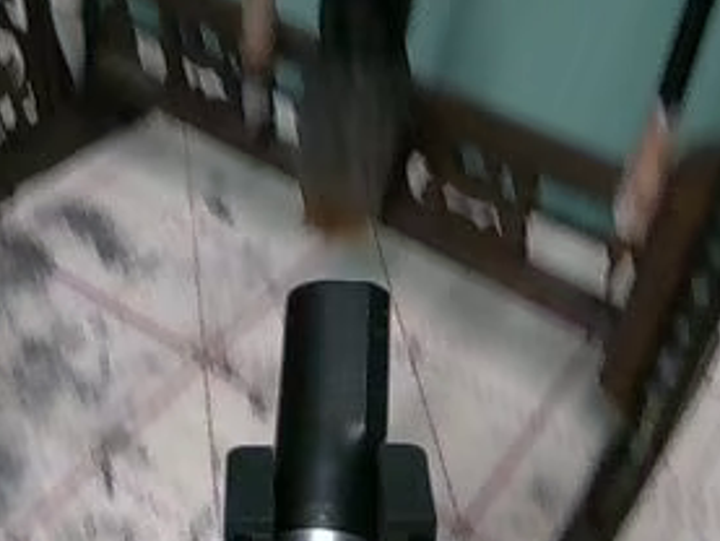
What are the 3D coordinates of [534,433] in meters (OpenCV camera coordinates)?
(0.049, 0.045, 0.303)

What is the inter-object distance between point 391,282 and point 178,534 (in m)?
0.107

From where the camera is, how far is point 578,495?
0.953 ft

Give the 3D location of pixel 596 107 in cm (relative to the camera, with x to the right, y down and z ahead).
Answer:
(9.1, -6.3, 40.0)

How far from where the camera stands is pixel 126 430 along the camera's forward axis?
0.956ft

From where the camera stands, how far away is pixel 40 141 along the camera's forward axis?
1.174ft

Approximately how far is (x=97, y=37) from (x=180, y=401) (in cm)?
14.5

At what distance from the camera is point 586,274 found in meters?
0.345

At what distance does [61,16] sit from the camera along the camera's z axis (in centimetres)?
35.4

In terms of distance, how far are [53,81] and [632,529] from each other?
0.784ft

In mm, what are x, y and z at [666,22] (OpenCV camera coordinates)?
(109, -88, 365)

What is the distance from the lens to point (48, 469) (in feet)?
0.924

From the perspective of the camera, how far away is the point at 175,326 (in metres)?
0.316

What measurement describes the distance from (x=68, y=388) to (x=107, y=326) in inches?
0.96

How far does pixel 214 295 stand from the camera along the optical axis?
32.5cm

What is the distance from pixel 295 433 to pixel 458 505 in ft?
0.421

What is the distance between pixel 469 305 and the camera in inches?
13.05
